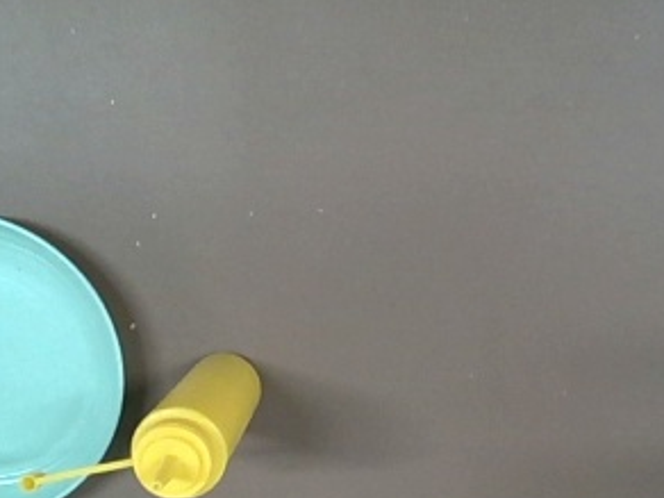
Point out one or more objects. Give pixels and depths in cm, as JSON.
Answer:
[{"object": "yellow mustard bottle", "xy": [194, 428], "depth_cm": 43.0}]

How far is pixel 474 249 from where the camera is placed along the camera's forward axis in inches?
21.67

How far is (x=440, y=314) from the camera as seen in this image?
556 mm

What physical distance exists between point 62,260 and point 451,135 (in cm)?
24.6

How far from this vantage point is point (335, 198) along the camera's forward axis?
0.555 meters

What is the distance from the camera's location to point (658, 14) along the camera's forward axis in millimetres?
531

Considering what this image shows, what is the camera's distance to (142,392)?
0.576 meters

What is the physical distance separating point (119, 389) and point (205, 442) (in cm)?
14.3

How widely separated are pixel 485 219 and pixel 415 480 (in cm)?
17.7

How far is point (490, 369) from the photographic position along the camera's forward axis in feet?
1.826

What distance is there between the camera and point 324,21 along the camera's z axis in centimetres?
54.6

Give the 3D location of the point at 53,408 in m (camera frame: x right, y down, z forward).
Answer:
(-0.179, 0.104, 0.575)

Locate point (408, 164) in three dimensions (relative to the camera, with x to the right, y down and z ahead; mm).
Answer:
(48, -51, 550)

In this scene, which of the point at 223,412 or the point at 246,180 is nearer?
the point at 223,412

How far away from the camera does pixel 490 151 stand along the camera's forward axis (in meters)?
0.545

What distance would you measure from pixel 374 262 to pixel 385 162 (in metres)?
0.062
